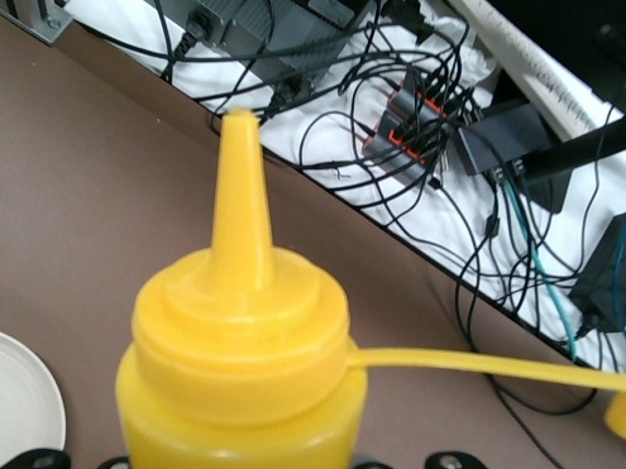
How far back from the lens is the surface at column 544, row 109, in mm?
687 mm
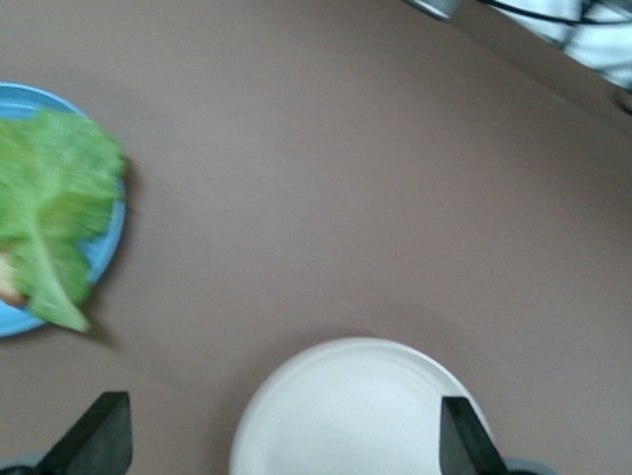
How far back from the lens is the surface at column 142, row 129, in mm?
445 mm
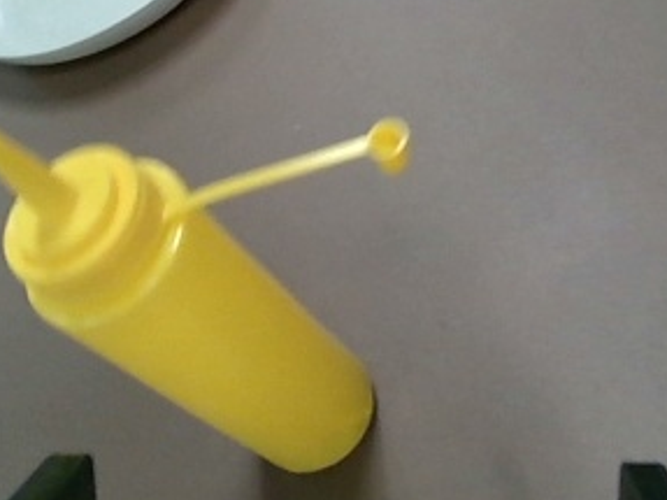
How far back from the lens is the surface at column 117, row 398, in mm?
383 mm
